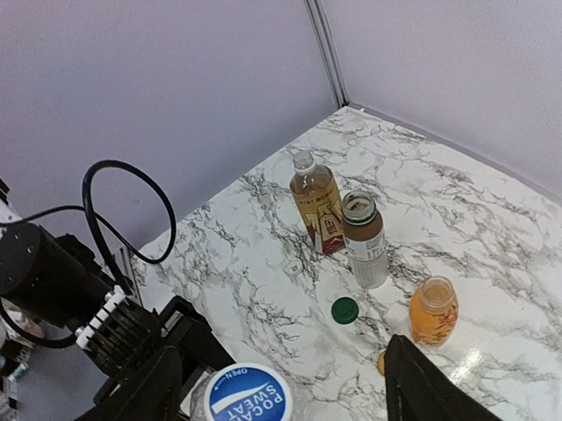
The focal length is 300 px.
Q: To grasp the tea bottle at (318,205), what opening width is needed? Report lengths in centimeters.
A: 6.3 cm
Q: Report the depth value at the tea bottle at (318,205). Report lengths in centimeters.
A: 42.2 cm
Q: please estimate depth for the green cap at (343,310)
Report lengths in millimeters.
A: 415 mm
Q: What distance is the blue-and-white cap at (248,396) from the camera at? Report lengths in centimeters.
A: 8.2 cm
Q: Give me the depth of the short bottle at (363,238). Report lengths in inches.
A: 13.5 in
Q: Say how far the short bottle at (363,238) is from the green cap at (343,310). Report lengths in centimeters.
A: 13.4 cm
